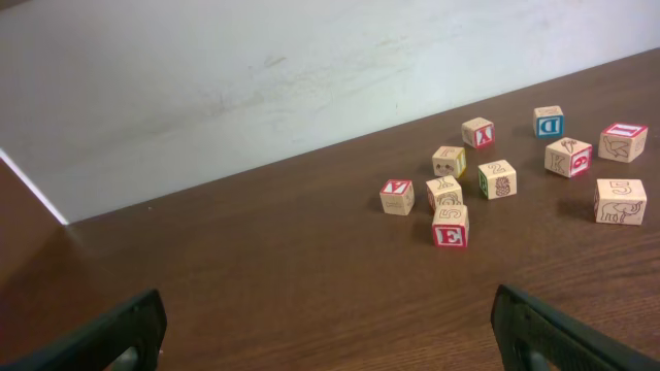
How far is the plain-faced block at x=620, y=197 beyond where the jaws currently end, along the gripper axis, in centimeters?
18.0 cm
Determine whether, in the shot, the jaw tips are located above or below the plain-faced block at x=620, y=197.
below
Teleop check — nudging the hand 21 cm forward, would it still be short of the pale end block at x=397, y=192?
yes
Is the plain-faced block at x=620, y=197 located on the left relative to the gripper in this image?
no
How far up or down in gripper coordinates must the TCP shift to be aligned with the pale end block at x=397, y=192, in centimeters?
10.3 cm down
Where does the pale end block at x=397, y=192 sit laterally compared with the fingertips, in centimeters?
7.7 cm right
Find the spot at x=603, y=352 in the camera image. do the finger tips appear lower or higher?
higher
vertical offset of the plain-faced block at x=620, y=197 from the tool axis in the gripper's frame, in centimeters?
6.1 cm down
